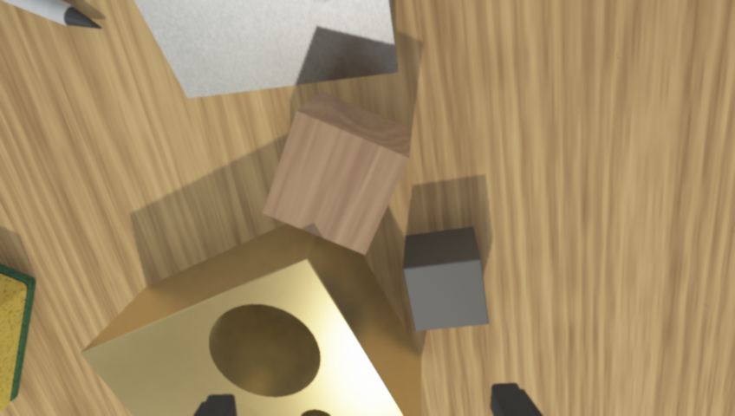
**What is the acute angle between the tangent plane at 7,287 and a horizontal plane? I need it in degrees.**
90

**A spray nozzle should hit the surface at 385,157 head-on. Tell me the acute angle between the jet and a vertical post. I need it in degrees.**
0

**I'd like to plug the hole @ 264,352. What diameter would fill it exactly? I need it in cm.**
5.0

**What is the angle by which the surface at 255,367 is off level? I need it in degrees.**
90

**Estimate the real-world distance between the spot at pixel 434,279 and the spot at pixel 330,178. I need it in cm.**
6.6

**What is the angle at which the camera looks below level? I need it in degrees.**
66

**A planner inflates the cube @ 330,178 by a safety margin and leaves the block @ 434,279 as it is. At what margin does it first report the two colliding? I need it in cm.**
1.9

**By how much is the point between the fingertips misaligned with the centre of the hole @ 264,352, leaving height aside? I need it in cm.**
6.9

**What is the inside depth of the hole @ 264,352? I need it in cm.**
5.1

